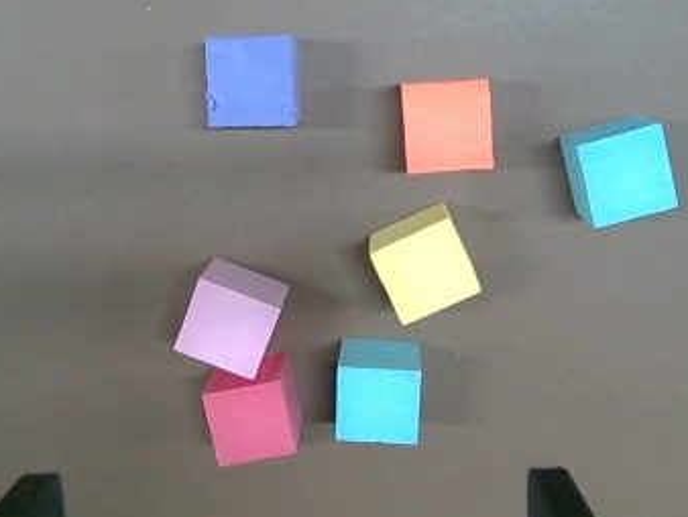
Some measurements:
If the orange block at 448,112 were knocked straight sideways toward the closer of the photo's left and right edges, which edge would it head for, left or right? Answer: right
Starting above the purple block at 235,306, does the gripper need to move left in the image to reach the orange block at 448,112? Answer: no
A gripper heading camera-right to come level with the purple block at 235,306 halts here. Which error is this, stopped short or overshot? Answer: overshot
